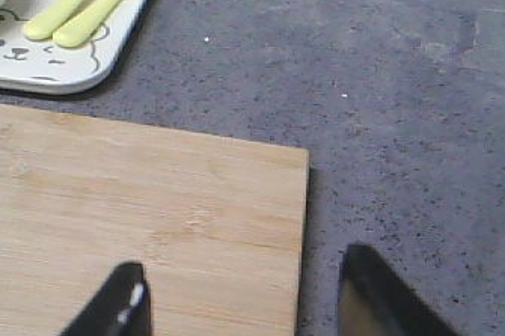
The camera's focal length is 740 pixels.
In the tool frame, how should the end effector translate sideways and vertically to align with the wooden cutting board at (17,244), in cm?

Shift 10.7 centimeters left and 11.1 centimeters down.

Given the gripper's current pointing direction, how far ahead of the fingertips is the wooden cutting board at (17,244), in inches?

8.0 inches.

